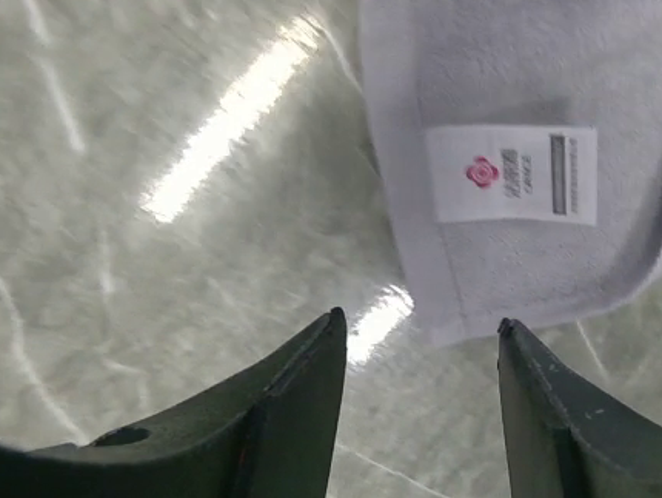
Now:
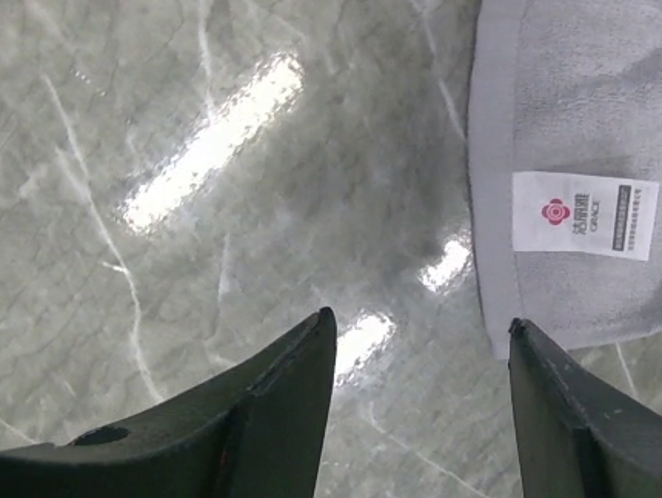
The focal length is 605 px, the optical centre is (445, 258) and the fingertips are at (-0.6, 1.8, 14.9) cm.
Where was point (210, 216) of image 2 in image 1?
[78, 208]
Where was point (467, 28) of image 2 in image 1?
out of view
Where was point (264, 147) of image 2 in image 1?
[126, 124]
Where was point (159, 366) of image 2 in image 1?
[52, 377]
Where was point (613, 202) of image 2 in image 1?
[546, 157]
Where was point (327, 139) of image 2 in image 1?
[198, 108]
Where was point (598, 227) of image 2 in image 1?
[533, 188]
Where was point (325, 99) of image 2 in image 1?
[189, 60]
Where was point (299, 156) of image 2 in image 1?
[169, 131]
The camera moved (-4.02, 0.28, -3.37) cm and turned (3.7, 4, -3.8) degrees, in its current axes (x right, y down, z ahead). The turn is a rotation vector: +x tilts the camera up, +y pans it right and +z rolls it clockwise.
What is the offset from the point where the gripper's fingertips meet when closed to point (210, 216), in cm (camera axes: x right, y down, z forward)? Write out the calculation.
Same point in image 1: (78, 208)
Lens distortion: small
Corrected for the turn = (78, 208) rotated by (-3.7, -4, 3.8) degrees = (23, 219)
Disparity in x = 23 - 210 = -187 px
Pixels from centre = 23 - 445 = -422 px
Depth = (focal length * move right - pixels from centre * move ahead) / disparity = (605 * (-4.02) - (-422) * (-3.37)) / (-187) = (-2432.1 - 1422.14) / (-187) = -3854.24 / (-187) = 20.6 cm
Right of the camera = (x - centre x) * depth / focal length = (210 - 445) * 20.6 / 605 = -8.0 cm
Down from the camera = (y - centre y) * depth / focal length = (216 - 258) * 20.6 / 605 = -1.4 cm
Offset = (right, down, depth) - fingertips = (-8.0, -1.4, 20.6) - (-0.6, 1.8, 14.9) = (-7.4, -3.2, 5.7) cm
Is that point where the fingertips would close? no
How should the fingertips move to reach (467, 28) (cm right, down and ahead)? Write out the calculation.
Same point in image 1: out of view, so can't triangulate
Estimated depth ~ 20.0 cm
Right of the camera = (x - centre x) * depth / focal length = (467 - 445) * 20.0 / 605 = 0.7 cm
Down from the camera = (y - centre y) * depth / focal length = (28 - 258) * 20.0 / 605 = -7.6 cm
Offset = (right, down, depth) - fingertips = (0.7, -7.6, 20.0) - (-0.6, 1.8, 14.9) = (1.3, -9.4, 5.1) cm
Is that point where the fingertips would close? no
